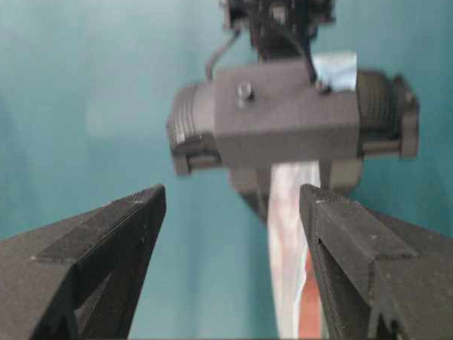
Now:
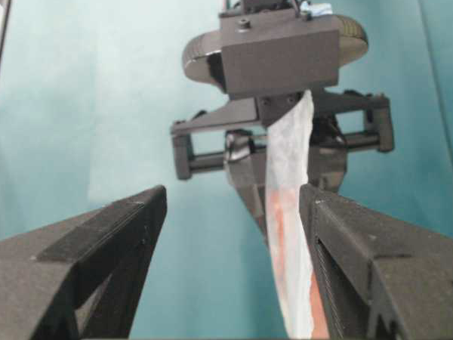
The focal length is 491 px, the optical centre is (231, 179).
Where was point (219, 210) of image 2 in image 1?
hidden
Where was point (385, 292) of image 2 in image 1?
on the gripper
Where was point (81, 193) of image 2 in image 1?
[80, 123]
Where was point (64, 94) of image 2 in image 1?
out of view
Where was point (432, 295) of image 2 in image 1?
on the gripper
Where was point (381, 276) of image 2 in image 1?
on the gripper
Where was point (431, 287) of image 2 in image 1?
on the gripper
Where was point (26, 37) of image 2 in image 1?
out of view
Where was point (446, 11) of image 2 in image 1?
out of view
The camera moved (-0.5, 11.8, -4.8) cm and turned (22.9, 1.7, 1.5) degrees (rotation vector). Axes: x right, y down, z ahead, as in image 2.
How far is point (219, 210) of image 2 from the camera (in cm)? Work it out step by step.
In image 1: hidden, so can't triangulate
Depth: about 45.0 cm
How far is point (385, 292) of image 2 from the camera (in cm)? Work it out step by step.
In image 1: it moves with the camera, so can't triangulate
Depth: about 8.0 cm
